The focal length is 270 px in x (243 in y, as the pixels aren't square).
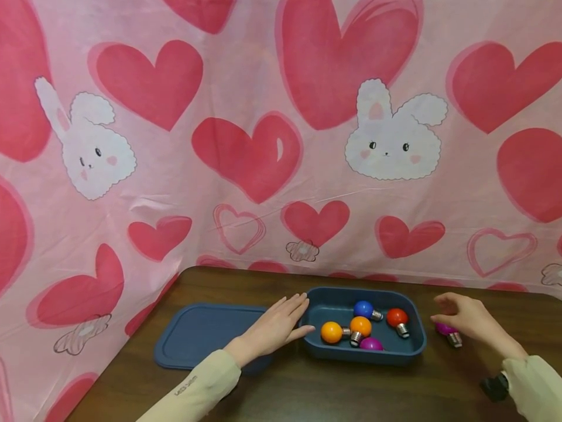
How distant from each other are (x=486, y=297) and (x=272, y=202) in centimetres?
64.9

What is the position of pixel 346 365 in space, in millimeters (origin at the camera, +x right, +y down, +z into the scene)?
(127, 332, 519)

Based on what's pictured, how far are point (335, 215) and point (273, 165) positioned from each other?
0.191m

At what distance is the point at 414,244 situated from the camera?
61.9 centimetres

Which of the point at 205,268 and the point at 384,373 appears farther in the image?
the point at 205,268

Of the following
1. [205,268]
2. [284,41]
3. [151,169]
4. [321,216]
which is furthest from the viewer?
[205,268]

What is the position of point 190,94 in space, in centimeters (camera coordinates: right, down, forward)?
(-15.7, -22.6, 48.5)

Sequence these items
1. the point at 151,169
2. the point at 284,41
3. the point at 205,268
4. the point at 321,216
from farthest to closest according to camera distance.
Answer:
the point at 205,268 → the point at 321,216 → the point at 151,169 → the point at 284,41

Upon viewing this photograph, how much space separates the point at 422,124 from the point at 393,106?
0.213 ft

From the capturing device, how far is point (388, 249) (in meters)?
0.641

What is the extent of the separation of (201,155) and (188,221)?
189 mm

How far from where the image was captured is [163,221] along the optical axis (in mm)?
630

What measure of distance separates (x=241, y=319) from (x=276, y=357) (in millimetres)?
132

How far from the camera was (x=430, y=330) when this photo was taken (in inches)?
22.59

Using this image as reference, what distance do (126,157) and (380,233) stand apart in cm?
56.0

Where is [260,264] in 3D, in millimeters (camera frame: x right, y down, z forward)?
(-55, 165, 764)

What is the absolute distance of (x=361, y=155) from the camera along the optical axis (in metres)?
0.533

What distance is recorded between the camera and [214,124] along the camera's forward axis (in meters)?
0.557

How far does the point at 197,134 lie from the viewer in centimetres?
56.8

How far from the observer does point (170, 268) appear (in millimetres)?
693

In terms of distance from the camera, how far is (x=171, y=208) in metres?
0.611

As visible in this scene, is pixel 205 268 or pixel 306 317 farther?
pixel 205 268

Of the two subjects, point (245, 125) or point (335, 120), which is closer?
point (335, 120)
